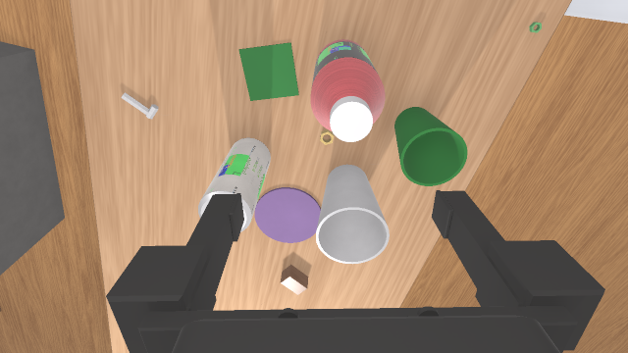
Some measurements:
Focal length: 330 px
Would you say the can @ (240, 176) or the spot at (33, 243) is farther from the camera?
spot at (33, 243)
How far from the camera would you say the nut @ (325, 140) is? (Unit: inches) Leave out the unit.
16.6
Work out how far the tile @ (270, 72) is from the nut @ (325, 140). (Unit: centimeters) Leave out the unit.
10.6
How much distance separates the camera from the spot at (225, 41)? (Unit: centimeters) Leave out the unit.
37.1
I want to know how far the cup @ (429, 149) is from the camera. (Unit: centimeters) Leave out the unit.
39.2
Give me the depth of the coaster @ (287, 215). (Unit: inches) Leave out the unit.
19.0
